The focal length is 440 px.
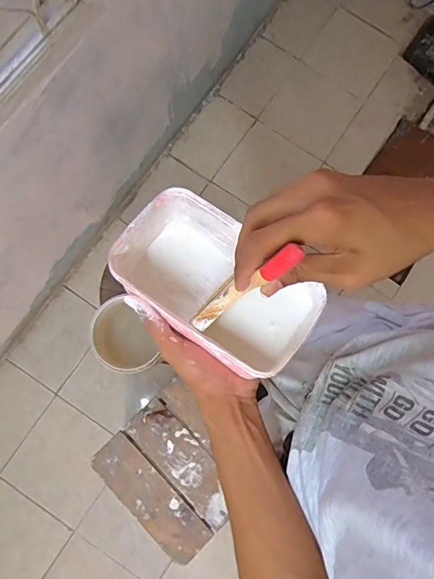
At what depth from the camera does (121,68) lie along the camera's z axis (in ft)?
3.64

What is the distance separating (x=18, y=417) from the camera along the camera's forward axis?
1487 millimetres

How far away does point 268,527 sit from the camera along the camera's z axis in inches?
14.46

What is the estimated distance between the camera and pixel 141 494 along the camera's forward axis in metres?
0.94

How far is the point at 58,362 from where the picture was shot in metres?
1.51

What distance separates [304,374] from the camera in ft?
1.56

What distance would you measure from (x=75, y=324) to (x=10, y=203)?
58.6 cm

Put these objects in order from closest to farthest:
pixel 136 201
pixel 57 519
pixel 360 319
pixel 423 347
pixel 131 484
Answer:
pixel 423 347
pixel 360 319
pixel 131 484
pixel 57 519
pixel 136 201

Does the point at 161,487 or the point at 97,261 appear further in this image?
the point at 97,261

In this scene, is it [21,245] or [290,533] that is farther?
[21,245]

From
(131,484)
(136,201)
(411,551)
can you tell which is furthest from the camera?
(136,201)

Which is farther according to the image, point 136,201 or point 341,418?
point 136,201

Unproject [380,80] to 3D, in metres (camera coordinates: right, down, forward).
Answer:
(0.639, -0.813, 1.722)

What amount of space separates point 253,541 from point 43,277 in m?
1.20

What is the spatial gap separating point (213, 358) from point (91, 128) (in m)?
0.94

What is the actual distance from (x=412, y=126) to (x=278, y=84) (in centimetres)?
53.7

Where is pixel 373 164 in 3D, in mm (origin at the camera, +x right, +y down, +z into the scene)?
(597, -475, 1684)

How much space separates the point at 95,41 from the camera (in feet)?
3.14

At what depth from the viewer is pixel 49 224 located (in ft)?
4.16

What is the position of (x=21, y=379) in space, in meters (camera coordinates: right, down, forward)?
(-0.664, 0.306, 1.504)

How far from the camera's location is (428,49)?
175.8cm

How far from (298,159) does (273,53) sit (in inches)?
18.75

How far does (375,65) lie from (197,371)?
174.4 centimetres
